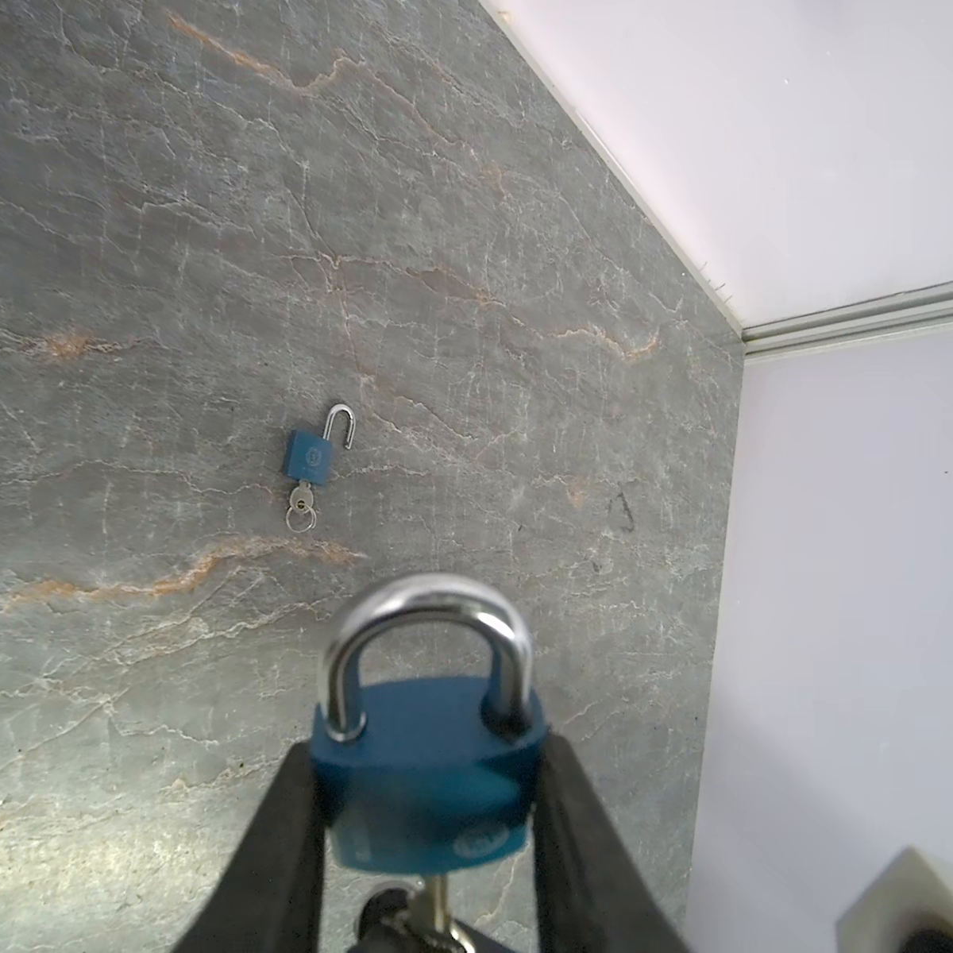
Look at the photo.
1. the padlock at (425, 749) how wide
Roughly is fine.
roughly 4 cm
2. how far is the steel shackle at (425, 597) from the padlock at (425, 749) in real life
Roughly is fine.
Around 2 cm, point to point.
